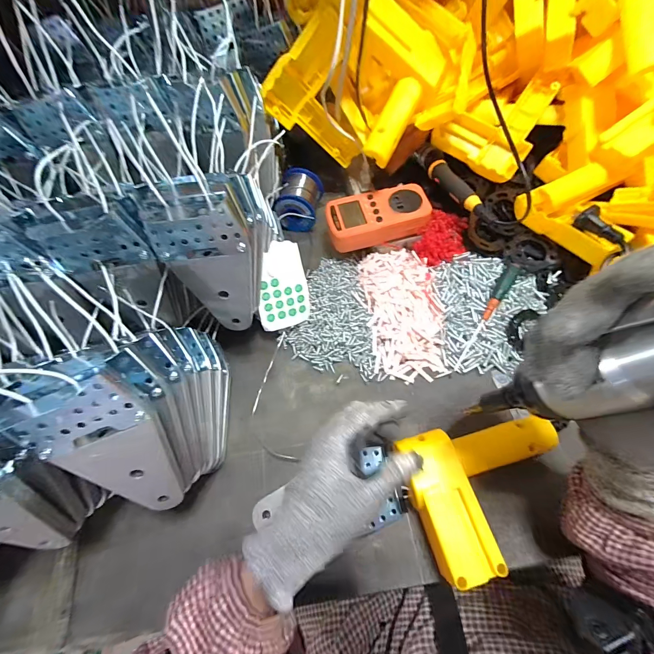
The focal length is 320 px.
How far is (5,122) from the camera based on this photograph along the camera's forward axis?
29.8 centimetres

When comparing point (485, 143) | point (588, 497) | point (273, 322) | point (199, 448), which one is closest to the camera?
point (588, 497)

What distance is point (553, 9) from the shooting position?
1.167ft

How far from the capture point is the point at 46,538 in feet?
0.772

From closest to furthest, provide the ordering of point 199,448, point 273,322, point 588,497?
point 588,497 → point 199,448 → point 273,322

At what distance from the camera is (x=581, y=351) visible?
0.493ft

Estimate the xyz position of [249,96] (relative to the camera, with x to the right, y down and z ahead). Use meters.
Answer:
(-0.085, -0.255, 0.352)

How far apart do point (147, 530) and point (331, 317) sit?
0.288 metres

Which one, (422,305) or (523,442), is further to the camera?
(422,305)

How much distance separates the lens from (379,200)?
0.406 m

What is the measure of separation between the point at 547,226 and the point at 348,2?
0.314 meters

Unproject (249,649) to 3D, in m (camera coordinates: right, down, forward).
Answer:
(-0.049, 0.206, 0.204)

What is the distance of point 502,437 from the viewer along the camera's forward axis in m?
0.301

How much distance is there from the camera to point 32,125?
31.3 cm

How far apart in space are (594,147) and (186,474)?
535 millimetres

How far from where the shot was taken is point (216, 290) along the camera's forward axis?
279mm

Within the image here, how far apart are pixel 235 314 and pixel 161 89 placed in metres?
0.229

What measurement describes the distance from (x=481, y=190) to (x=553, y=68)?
0.485 ft

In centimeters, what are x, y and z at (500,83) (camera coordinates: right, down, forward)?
(22.2, -31.3, 40.9)

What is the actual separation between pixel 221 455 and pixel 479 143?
0.494m

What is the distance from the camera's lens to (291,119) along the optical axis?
399 mm

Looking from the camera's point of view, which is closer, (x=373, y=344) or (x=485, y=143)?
(x=373, y=344)

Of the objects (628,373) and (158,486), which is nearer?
(628,373)
